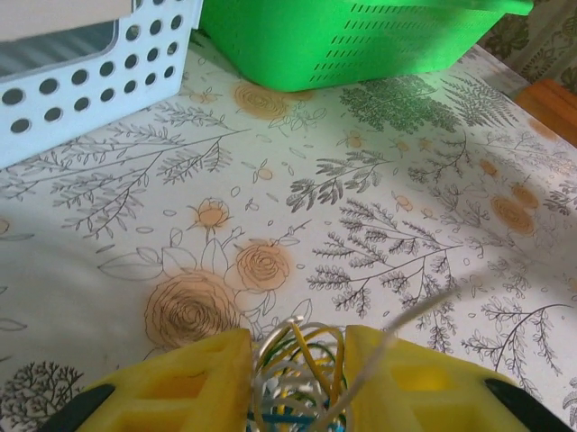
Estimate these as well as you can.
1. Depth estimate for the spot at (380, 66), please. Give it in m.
0.313m
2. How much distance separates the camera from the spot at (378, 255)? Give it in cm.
20.6cm
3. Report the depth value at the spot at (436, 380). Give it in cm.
6.9cm
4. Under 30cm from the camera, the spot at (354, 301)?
yes
